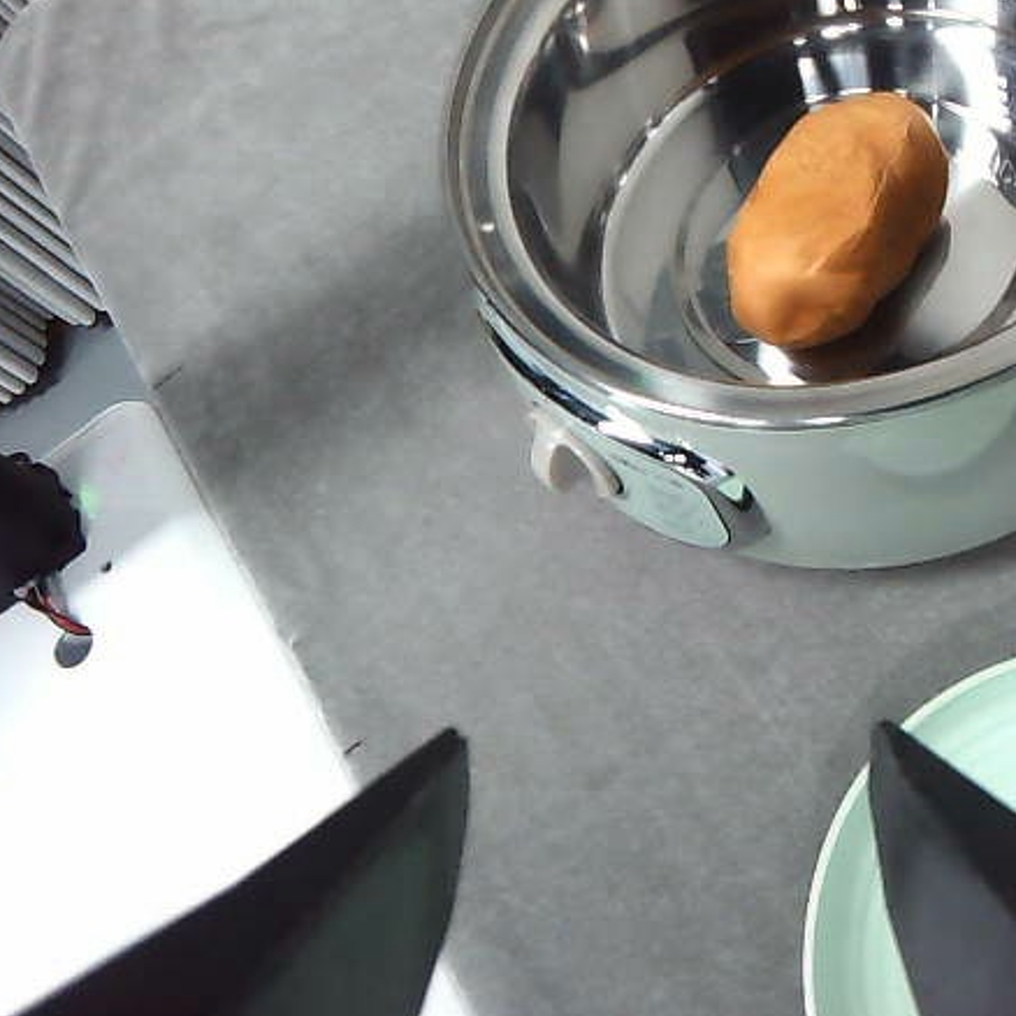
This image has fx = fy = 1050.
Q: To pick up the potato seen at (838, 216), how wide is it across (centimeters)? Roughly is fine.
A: Approx. 6cm.
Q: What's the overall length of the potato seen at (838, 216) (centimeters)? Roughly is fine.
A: Approx. 9cm.
